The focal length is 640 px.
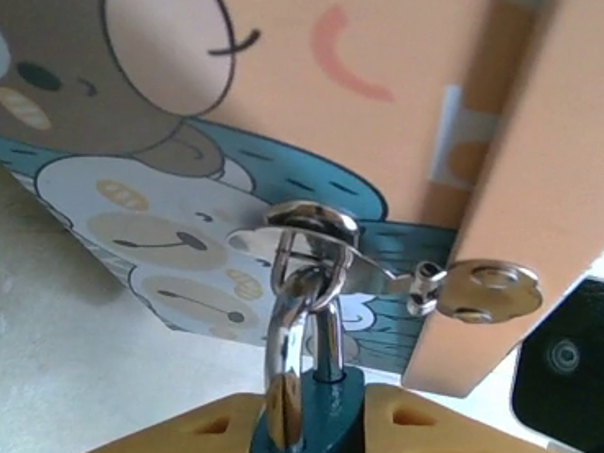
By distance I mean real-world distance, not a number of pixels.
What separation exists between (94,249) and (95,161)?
0.112 feet

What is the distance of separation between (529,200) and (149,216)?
55mm

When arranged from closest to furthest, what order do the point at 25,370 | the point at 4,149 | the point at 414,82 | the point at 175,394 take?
the point at 414,82 < the point at 4,149 < the point at 25,370 < the point at 175,394

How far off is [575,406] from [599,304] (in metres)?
0.025

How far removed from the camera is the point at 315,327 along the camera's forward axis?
0.088 meters

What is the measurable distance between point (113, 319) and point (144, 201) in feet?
0.233

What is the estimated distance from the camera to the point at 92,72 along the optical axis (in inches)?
2.57

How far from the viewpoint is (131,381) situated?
0.572 ft

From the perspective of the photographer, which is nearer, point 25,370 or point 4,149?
point 4,149

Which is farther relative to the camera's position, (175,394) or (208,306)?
(175,394)

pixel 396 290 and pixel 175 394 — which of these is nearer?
pixel 396 290

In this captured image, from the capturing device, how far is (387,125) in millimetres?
63

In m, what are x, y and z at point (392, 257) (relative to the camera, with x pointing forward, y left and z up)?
(0.088, -0.012, -0.004)

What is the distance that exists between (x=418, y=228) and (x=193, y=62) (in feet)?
0.115

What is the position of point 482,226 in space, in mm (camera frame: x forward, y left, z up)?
(73, -20, 0)

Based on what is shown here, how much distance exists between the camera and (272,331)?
0.081 m

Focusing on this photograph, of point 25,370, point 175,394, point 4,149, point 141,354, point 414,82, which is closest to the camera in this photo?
point 414,82

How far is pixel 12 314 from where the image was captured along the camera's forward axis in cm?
11.3

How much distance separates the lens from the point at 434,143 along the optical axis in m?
0.064

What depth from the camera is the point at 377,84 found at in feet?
0.190

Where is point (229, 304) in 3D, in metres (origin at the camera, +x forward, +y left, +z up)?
(0.125, 0.014, -0.015)

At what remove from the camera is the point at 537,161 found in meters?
0.060

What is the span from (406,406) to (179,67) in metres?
0.051
